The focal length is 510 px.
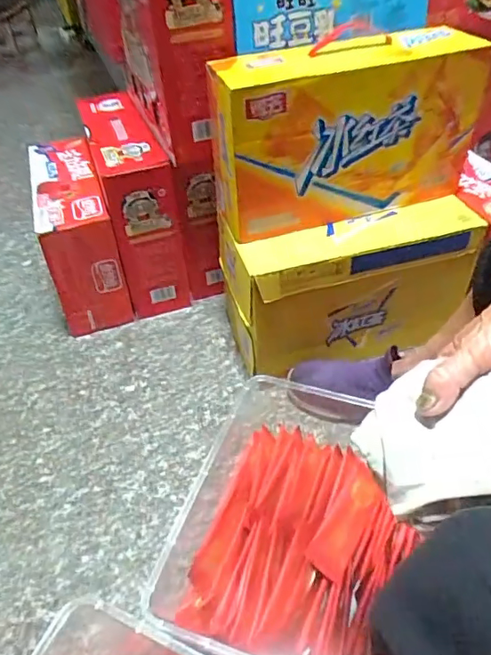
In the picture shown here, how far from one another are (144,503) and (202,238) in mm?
468

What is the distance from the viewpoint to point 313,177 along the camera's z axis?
0.69m

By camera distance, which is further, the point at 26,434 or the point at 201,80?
the point at 26,434

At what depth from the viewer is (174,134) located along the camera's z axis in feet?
2.53

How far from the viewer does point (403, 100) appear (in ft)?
2.14

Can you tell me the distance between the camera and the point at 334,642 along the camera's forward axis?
513 mm

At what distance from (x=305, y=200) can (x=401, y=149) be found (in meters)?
0.15

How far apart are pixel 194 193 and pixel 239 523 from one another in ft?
1.77

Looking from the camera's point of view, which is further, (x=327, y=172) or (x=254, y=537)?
(x=327, y=172)

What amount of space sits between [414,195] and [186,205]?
0.37m

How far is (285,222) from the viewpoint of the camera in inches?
28.27

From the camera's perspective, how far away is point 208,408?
2.640ft

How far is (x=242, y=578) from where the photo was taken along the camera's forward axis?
52.7cm

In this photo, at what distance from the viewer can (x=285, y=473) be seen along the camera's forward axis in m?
0.61

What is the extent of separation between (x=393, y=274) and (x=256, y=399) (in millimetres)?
281

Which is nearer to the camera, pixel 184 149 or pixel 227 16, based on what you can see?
pixel 227 16

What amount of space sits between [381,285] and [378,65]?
0.29m

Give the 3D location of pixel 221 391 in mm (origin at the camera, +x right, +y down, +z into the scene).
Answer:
(-40, 104, 827)

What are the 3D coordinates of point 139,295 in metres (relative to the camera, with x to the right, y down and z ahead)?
(-0.199, -0.059, 0.952)

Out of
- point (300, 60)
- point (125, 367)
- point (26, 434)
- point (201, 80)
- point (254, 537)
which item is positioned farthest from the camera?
point (125, 367)

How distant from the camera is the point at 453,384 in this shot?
0.31m

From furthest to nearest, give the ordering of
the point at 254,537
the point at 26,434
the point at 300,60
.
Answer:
the point at 26,434 → the point at 300,60 → the point at 254,537

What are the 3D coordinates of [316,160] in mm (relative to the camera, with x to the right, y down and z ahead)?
(94, -222, 675)
